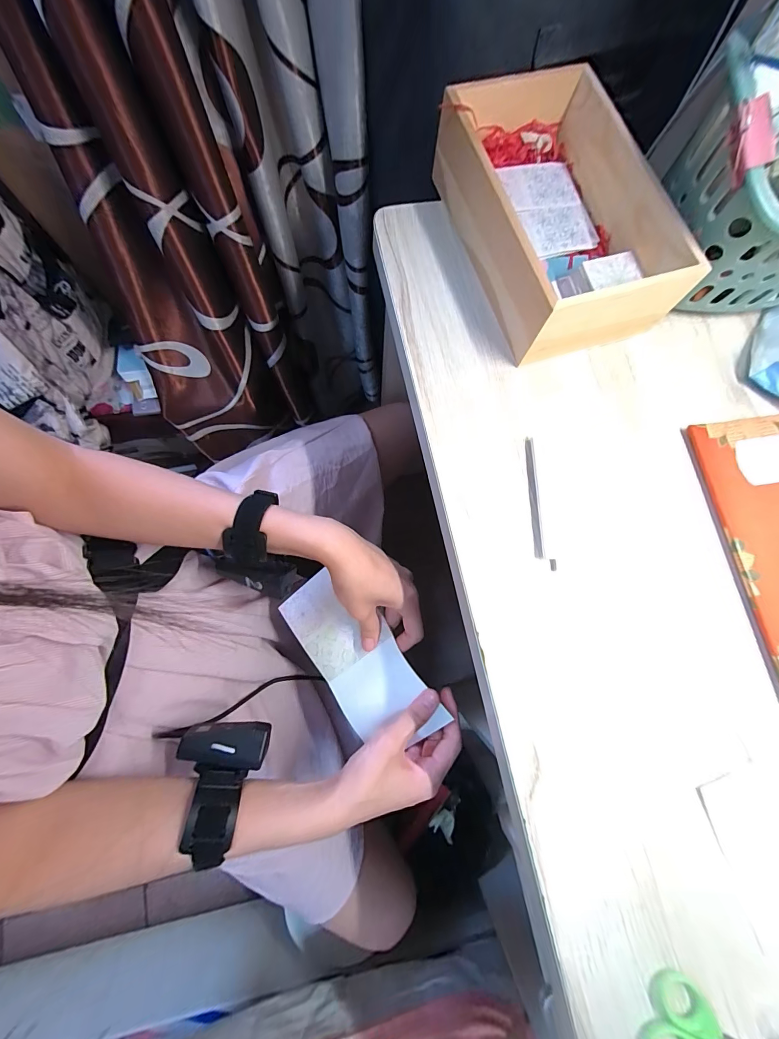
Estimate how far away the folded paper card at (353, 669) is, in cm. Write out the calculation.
Edge pixels: (303, 584), (418, 742)
Real size: about 20.5 cm
Size in pixels = sqrt((418 - 303)^2 + (742 - 584)^2) = 195 px
Focal length: about 370 px
Distance = focal length * real size / size in pixels = 370 * 20.5 / 195 = 38.9 cm
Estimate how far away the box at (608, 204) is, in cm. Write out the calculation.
Edge pixels: (504, 76), (624, 339)
Real size: about 24.8 cm
Size in pixels = sqrt((624 - 504)^2 + (339 - 76)^2) = 289 px
Distance = focal length * real size / size in pixels = 370 * 24.8 / 289 = 31.8 cm
